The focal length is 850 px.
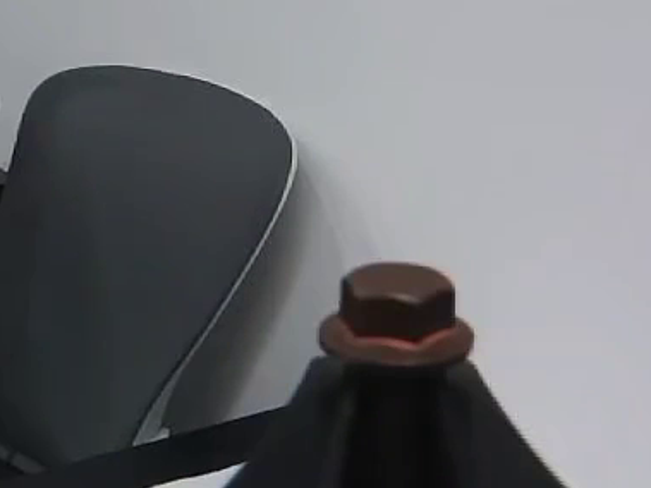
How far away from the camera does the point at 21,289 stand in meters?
1.125

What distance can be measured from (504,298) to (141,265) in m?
0.425

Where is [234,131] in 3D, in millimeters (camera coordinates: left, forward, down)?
(107, 1002, -133)

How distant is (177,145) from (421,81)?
1.057ft

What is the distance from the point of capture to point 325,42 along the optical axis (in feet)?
3.152

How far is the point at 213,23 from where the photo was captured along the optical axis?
1075mm

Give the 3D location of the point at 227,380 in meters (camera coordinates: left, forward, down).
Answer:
(0.122, 1.094, 0.171)

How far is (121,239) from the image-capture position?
1036mm

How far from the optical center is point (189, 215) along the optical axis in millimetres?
982

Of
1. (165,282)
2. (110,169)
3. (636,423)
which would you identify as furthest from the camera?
(110,169)

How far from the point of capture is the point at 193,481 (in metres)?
0.669

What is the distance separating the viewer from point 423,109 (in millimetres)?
882

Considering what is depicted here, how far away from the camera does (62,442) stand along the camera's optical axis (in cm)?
104.8

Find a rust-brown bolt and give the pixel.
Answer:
(397, 317)

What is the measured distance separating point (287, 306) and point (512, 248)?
311 mm

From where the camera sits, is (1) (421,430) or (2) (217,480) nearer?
(1) (421,430)

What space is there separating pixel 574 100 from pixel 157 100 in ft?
1.816

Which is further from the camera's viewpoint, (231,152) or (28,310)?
(28,310)
